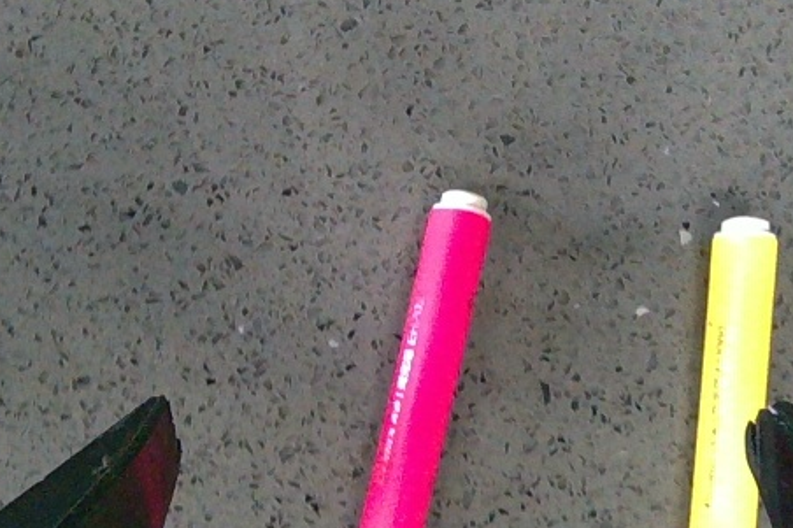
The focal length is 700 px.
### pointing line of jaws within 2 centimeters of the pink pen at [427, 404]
no

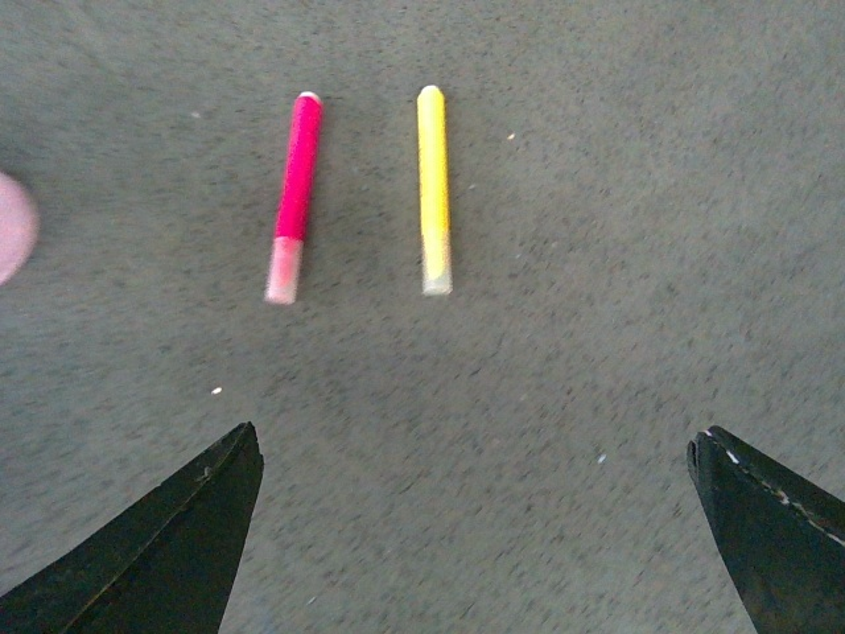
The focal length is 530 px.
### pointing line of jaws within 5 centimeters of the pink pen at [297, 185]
no

